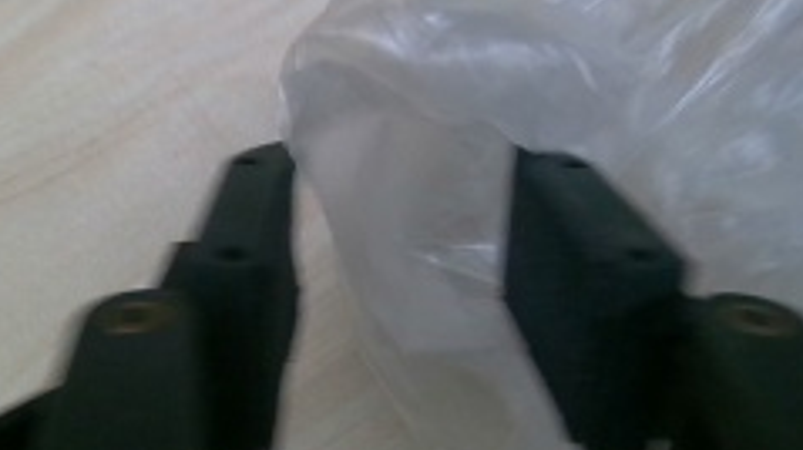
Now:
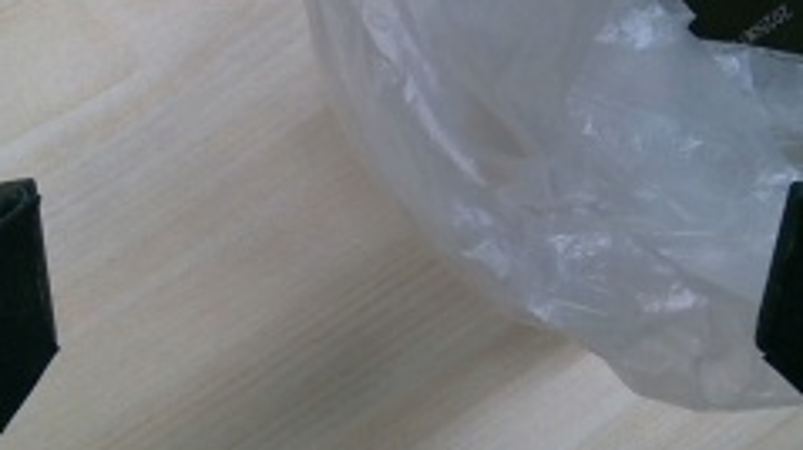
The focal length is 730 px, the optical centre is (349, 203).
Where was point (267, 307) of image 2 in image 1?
out of view
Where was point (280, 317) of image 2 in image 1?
out of view
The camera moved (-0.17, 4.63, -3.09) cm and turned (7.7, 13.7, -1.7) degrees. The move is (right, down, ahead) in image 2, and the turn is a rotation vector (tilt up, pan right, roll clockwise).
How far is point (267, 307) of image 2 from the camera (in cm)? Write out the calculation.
Same point in image 1: out of view, so can't triangulate
Depth ≈ 15.8 cm
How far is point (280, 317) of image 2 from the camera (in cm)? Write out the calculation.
Same point in image 1: out of view, so can't triangulate
Depth ≈ 15.7 cm
